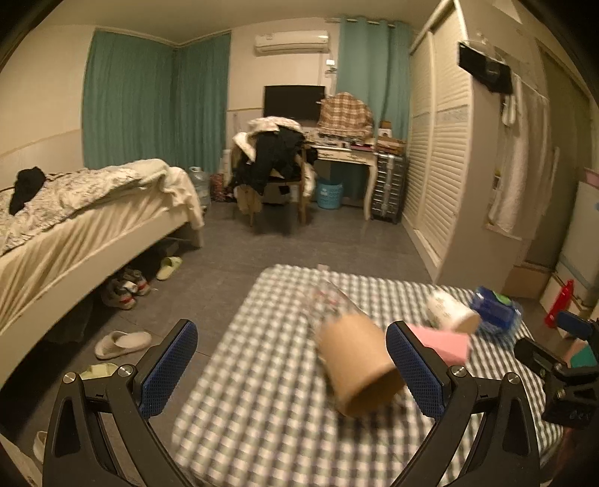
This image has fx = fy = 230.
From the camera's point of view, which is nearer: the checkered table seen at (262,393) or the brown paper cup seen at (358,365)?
the brown paper cup
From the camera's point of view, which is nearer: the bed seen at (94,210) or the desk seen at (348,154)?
the bed
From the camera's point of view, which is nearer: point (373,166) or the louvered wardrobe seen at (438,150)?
the louvered wardrobe seen at (438,150)
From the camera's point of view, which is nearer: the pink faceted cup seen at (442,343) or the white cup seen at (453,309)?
the pink faceted cup
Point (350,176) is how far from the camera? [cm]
244.6 centimetres
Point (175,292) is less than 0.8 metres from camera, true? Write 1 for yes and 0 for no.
0
